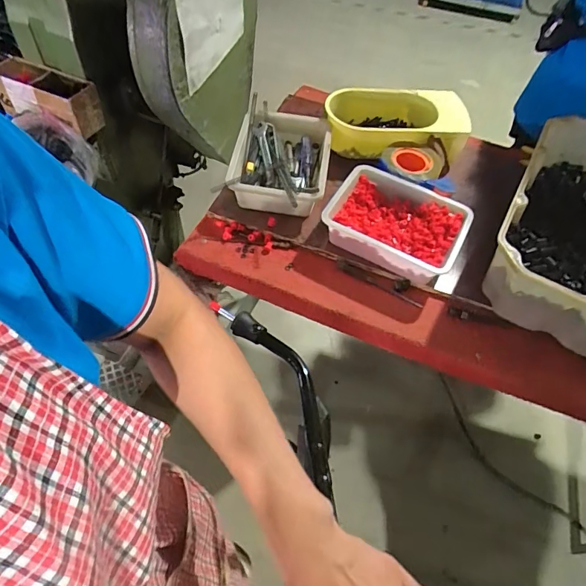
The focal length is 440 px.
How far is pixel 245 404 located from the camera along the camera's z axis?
0.369m

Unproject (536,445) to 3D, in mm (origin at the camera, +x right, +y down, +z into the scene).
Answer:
(792, 497, 1416)

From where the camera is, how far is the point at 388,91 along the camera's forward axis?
950 millimetres

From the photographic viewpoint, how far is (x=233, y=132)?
1.310 meters

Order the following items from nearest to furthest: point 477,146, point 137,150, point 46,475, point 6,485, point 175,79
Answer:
point 6,485 < point 46,475 < point 175,79 < point 477,146 < point 137,150

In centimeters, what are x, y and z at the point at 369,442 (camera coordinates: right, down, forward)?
(24.8, 48.4, 140.5)

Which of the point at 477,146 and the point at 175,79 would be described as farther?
the point at 477,146

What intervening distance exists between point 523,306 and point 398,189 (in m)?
0.302

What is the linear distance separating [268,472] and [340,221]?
0.521 metres

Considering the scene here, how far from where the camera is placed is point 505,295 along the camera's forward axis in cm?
69.5

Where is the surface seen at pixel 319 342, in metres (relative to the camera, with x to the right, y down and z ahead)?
(0.093, 0.174, 1.532)

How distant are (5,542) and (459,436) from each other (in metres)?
1.486

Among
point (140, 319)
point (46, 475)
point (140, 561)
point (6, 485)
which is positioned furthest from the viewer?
point (140, 319)

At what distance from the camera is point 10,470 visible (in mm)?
170

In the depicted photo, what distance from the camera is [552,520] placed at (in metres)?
1.283

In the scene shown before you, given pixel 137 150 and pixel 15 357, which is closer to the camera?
pixel 15 357

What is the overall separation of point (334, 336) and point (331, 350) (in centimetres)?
5.2

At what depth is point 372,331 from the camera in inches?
29.09

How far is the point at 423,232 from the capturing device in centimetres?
79.0

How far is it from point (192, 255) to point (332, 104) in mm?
495

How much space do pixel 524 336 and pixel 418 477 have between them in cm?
83.3

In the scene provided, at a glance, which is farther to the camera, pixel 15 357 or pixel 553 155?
pixel 553 155

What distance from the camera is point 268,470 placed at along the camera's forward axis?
1.118 ft
